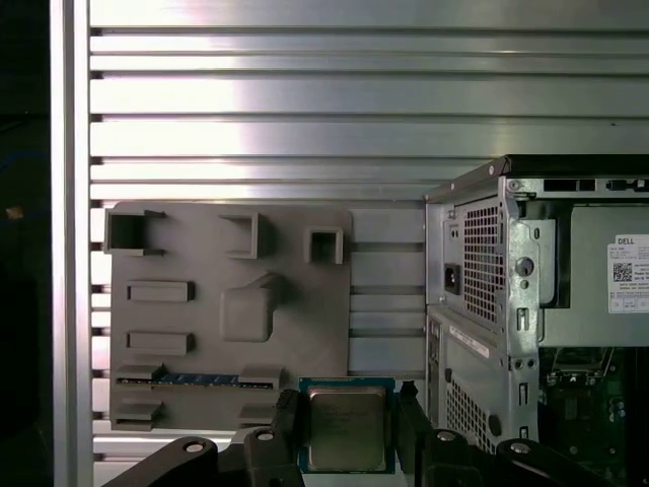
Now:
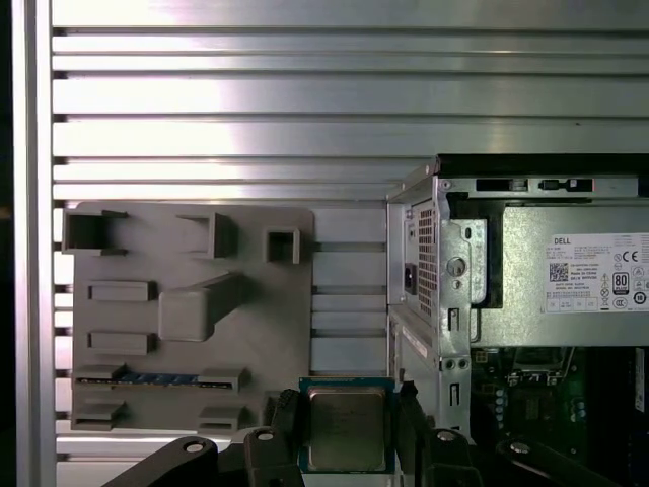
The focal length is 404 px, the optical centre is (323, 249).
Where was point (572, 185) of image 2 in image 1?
[639, 185]
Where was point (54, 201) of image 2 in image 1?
[91, 201]
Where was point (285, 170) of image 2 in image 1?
[323, 170]
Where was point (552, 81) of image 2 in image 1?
[589, 81]
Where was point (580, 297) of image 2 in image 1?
[644, 297]
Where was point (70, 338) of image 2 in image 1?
[107, 338]
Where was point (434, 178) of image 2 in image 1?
[501, 178]
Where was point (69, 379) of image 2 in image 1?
[107, 380]
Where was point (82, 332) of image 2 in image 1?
[120, 332]
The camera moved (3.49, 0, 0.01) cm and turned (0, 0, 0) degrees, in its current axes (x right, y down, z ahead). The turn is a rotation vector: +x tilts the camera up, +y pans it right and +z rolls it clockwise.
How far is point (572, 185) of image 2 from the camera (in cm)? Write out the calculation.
Match in image 1: (639, 185)
Lens distortion: small
Corrected for the turn = (639, 185) rotated by (0, 0, 0) degrees = (639, 185)
Parallax in x = 639 - 572 = 67 px
Pixels from centre = 639 - 323 = 316 px
Depth = (focal length × move right - pixels from centre × move ahead) / parallax = (404 × 3.49 - 316 × 0.01) / 67 = (1409.96 - 3.16) / 67 = 1406.8 / 67 = 21.0 cm
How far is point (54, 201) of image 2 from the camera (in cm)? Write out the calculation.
Match in image 1: (91, 201)
Lens distortion: small
Corrected for the turn = (91, 201) rotated by (0, 0, 0) degrees = (91, 201)
Parallax in x = 91 - 54 = 37 px
Pixels from centre = 91 - 323 = -232 px
Depth = (focal length × move right - pixels from centre × move ahead) / parallax = (404 × 3.49 - (-232) × 0.01) / 37 = (1409.96 - (-2.32)) / 37 = 1412.28 / 37 = 38.2 cm
